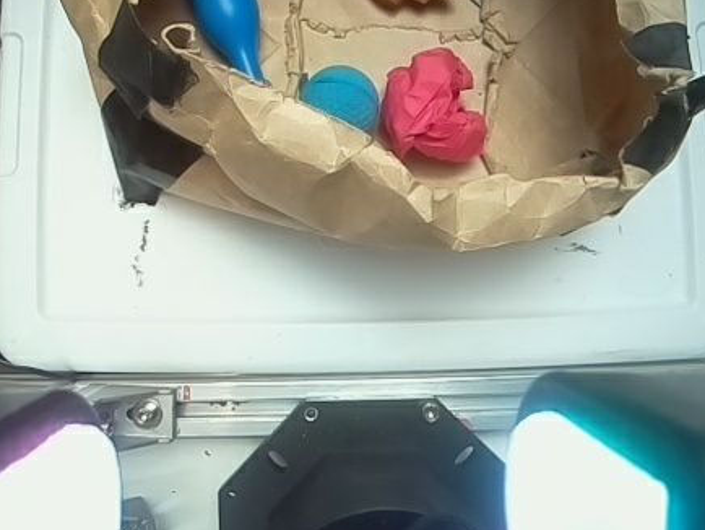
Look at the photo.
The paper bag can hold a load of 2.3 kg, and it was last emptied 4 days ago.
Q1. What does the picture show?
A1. A brown paper bag patched with black tape sits on a white surface with a few colourful objects inside it, seen from above a robot gripper.

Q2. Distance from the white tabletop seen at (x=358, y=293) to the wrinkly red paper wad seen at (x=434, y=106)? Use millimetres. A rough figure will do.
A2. about 102 millimetres

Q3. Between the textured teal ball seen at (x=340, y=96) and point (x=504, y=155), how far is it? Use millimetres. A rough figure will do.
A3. about 99 millimetres

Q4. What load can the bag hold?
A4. The bag can hold 2.3 kg.

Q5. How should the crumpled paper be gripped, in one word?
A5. Gently

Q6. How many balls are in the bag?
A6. One ball

